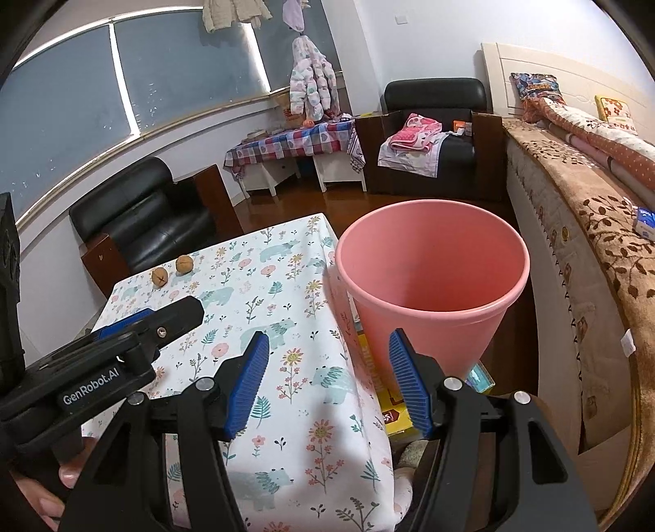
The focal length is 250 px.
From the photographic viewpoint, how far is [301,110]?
5.541 ft

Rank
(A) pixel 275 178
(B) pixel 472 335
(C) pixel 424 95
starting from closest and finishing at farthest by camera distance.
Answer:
(B) pixel 472 335
(C) pixel 424 95
(A) pixel 275 178

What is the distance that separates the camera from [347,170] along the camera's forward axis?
174.1 centimetres

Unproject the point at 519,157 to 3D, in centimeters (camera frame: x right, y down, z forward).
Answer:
(86.7, -51.1, 81.8)

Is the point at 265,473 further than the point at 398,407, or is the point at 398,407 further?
the point at 398,407

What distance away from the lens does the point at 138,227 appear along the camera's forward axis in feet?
4.04

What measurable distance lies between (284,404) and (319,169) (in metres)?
1.87

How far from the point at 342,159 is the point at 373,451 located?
1.81 meters

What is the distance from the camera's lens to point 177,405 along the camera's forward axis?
0.202ft

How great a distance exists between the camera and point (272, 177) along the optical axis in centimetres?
215.0

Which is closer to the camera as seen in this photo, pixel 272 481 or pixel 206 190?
pixel 272 481

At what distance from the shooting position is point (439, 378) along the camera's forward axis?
0.255 feet

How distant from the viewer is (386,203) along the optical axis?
5.124 feet

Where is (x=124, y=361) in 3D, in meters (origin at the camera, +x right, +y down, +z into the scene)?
(-0.077, 0.035, 0.067)

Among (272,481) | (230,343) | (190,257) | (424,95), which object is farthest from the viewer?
(424,95)

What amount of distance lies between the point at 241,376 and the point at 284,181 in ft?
8.38

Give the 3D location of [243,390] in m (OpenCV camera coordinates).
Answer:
(-0.031, 0.043, 0.080)

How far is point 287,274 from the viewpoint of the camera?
34.2cm

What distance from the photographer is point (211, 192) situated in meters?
1.26

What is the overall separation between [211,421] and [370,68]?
232.4 cm

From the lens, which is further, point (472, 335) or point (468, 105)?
point (468, 105)

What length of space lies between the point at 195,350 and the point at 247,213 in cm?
193.2

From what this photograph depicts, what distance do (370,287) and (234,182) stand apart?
2314mm
